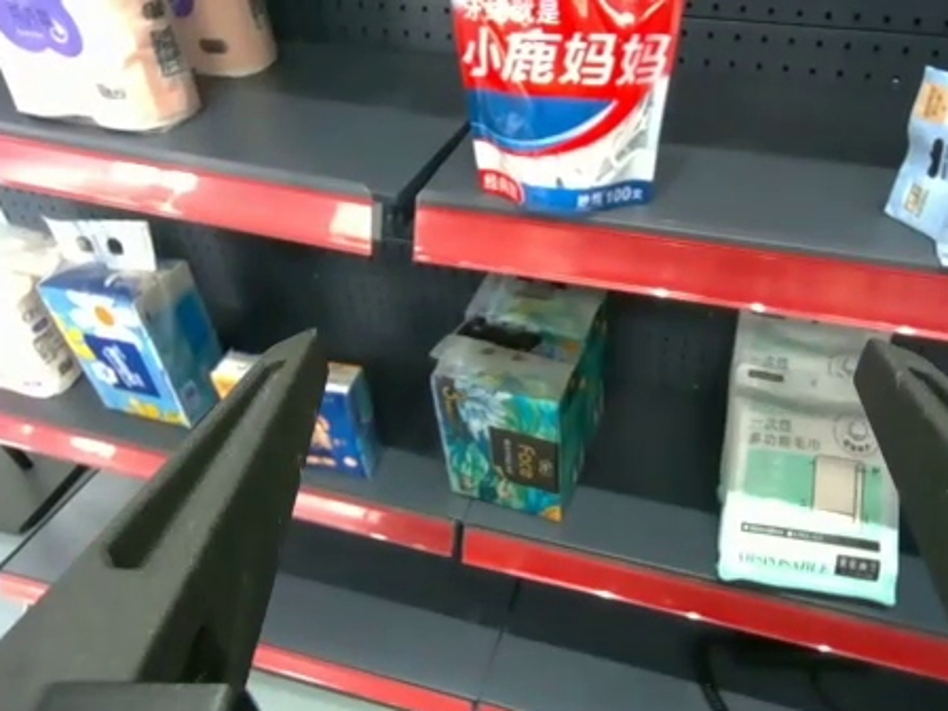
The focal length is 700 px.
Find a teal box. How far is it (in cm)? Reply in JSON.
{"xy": [129, 315], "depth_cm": 72.5}
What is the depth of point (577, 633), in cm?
102.6
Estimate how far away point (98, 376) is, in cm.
80.4
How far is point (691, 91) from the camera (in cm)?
64.2
